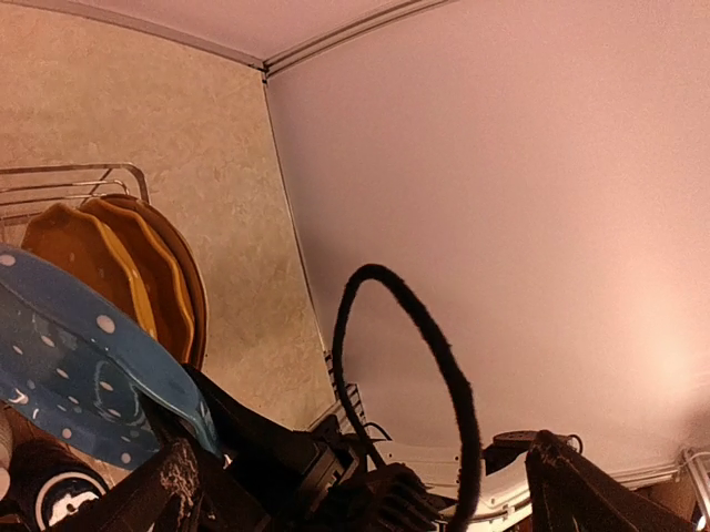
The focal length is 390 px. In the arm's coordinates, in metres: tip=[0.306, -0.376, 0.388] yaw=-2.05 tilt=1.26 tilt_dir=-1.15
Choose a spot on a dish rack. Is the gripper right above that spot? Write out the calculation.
Dish rack: pixel (30, 188)
Going straight down, the gripper lands at: (72, 415)
Error right in the picture: about -0.031 m
Error up in the picture: about 0.212 m
Picture right, in the arm's axes = (cos(yaw), sin(yaw)) = (cos(-2.05), sin(-2.05)) = (-0.461, -0.887)
Picture up, in the arm's axes = (-sin(yaw), cos(yaw)) = (0.887, -0.461)
Move = error right * picture right + error up * picture up = -0.031 * (-0.461, -0.887) + 0.212 * (0.887, -0.461) = (0.202, -0.070) m
Target = tip + move = (0.306, -0.376) + (0.202, -0.070) = (0.508, -0.446) m
Length of the move = sqrt(0.202^2 + (-0.070)^2) = 0.214 m
Lined up (within 0.02 m)? 0.214 >= 0.02, so no
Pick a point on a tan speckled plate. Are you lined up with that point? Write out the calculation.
Tan speckled plate: pixel (159, 268)
Going straight down, the gripper lands at: (72, 415)
Error right in the picture: about 0.052 m
Error up in the picture: about 0.112 m
Picture right, in the arm's axes = (cos(yaw), sin(yaw)) = (cos(-2.05), sin(-2.05)) = (-0.461, -0.887)
Picture up, in the arm's axes = (-sin(yaw), cos(yaw)) = (0.887, -0.461)
Move = error right * picture right + error up * picture up = 0.052 * (-0.461, -0.887) + 0.112 * (0.887, -0.461) = (0.075, -0.098) m
Target = tip + move = (0.306, -0.376) + (0.075, -0.098) = (0.381, -0.474) m
Length of the move = sqrt(0.075^2 + (-0.098)^2) = 0.123 m
Lined up (within 0.02 m)? 0.123 >= 0.02, so no
